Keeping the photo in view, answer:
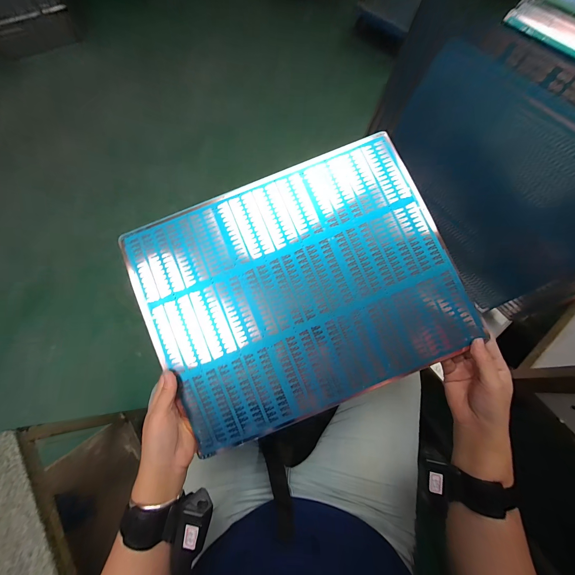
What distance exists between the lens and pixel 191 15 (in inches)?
70.63

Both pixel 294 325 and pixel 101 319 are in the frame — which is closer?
pixel 294 325

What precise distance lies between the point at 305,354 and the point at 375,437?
0.243m

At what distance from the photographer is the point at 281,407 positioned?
32.8 centimetres

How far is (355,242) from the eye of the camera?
1.139ft

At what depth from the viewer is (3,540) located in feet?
1.204

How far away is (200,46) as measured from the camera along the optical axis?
180.2 centimetres

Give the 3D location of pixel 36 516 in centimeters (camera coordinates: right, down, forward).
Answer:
(-39.4, 36.0, 38.1)

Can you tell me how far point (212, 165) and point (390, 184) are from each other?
1.546 m

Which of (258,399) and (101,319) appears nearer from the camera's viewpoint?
(258,399)

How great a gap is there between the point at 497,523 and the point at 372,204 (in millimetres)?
420

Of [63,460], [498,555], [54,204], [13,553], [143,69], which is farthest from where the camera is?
[143,69]

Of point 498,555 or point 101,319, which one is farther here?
point 101,319

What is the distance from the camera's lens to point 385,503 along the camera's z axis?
1.310ft

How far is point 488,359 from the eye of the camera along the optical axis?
310mm

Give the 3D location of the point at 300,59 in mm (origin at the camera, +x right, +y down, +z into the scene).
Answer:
(98, -1703, 1809)

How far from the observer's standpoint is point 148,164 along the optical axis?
1582mm

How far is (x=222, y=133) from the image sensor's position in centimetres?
170.9

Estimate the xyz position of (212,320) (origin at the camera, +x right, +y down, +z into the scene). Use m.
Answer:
(-0.103, 0.046, 0.337)

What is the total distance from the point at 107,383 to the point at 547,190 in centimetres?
153.4

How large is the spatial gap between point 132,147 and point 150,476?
6.451 ft

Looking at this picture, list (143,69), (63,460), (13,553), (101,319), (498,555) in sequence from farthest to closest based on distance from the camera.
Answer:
(143,69), (101,319), (63,460), (13,553), (498,555)

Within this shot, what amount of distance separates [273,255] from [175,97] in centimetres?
212.8
